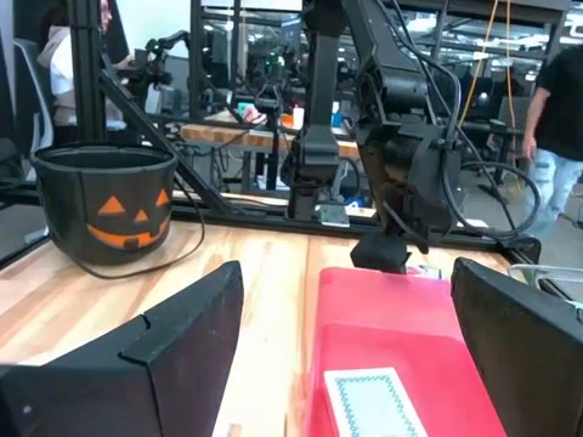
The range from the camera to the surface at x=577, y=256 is 284cm.
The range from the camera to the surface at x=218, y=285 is 9cm.
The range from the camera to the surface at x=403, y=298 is 43cm.
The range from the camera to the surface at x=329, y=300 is 44cm.
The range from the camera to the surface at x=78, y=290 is 47cm.
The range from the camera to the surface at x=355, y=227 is 70cm.
